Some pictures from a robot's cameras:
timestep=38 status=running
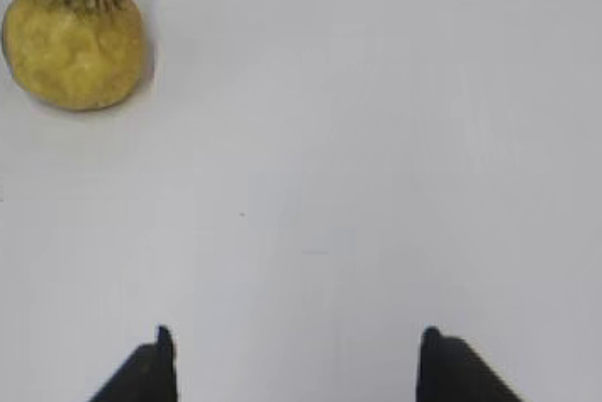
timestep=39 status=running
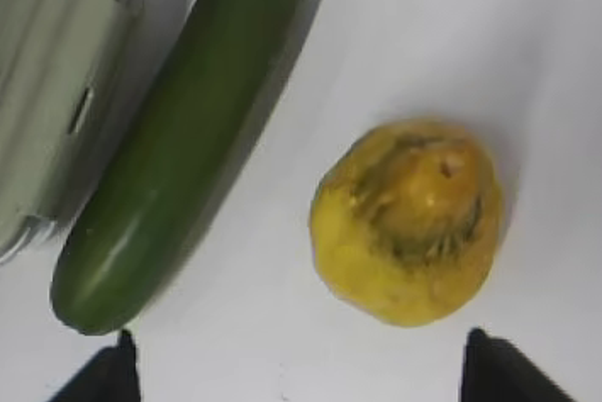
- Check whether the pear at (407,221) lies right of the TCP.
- yes
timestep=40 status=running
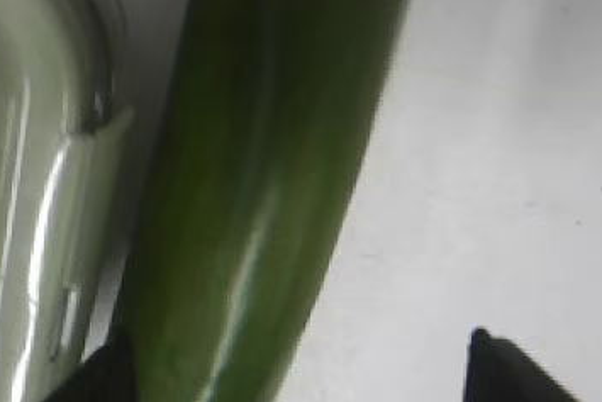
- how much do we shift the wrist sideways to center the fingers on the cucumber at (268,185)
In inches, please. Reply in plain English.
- It's 0.2 in left.
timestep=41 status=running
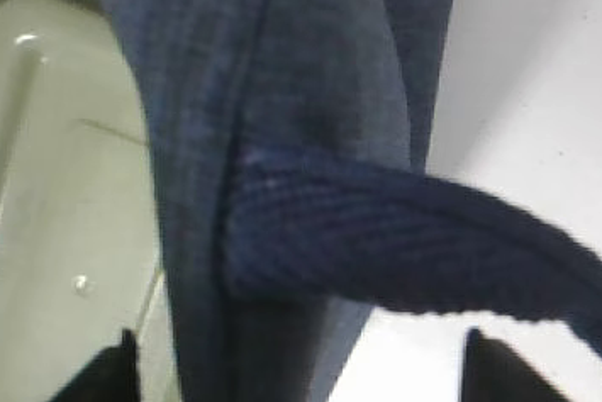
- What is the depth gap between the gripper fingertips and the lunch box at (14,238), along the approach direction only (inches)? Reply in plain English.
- The lunch box at (14,238) is 2.9 in ahead.
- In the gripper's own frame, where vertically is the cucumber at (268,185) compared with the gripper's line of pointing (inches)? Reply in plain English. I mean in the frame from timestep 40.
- 0.5 in up in the wrist view.
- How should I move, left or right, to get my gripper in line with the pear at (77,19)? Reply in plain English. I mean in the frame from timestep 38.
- Looks like left.
